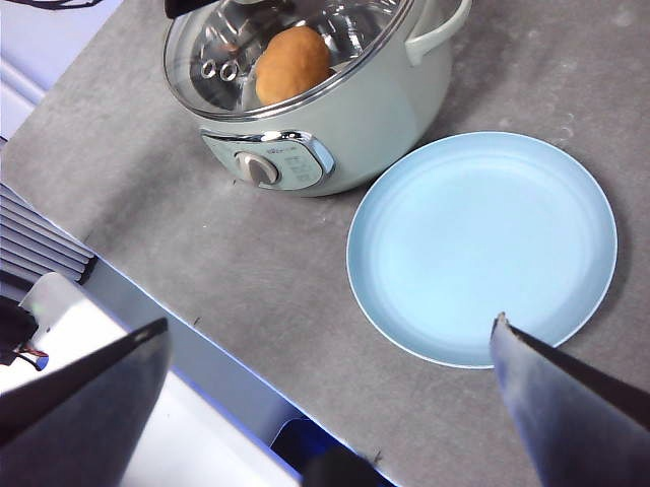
Q1. If you want to line up with the lid at (215, 45), is it a left or a right move?
A1. Left.

Q2. Say how far the tool tip is from the plate at (485, 223). Use m.
A2. ~0.278m.

Q3. What's the along-axis gap between the gripper tips and the lid at (215, 45)? Use m.
A3. ~0.380m.

